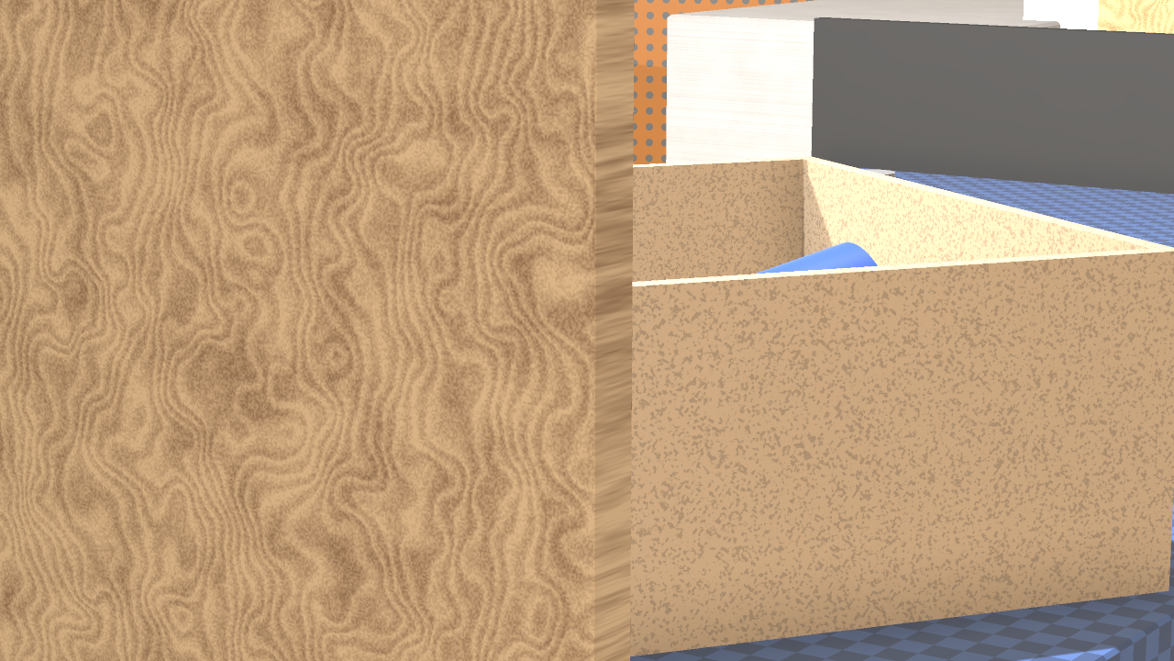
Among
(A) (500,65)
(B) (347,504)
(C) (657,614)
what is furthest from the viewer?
(C) (657,614)

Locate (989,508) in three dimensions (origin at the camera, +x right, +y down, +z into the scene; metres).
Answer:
(0.191, 0.084, 1.225)

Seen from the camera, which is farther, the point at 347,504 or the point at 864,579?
the point at 864,579

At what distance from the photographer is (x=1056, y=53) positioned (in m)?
2.758

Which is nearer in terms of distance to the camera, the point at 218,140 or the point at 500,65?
the point at 500,65

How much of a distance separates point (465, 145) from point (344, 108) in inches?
1.94

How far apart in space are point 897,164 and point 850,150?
0.201 feet

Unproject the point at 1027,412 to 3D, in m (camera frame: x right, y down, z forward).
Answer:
(0.209, 0.039, 1.224)

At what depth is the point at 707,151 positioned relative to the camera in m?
3.344

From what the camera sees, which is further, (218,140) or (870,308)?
(870,308)

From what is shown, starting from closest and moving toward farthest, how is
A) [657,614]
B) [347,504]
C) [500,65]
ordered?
[500,65]
[347,504]
[657,614]

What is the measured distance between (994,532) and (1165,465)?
9.8 cm

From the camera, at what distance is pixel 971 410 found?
47.72 inches

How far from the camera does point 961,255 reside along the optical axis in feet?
4.652

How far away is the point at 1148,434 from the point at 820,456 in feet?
0.585

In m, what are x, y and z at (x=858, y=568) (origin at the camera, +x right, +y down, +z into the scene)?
(0.127, 0.111, 1.204)

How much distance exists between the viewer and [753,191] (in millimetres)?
1583

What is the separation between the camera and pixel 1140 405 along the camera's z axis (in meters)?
1.247

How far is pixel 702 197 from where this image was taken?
5.152 feet

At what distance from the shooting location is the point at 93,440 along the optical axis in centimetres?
91.1

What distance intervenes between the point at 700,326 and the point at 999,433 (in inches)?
6.61

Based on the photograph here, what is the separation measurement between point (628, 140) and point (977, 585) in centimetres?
51.2

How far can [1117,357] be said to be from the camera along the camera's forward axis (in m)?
1.237
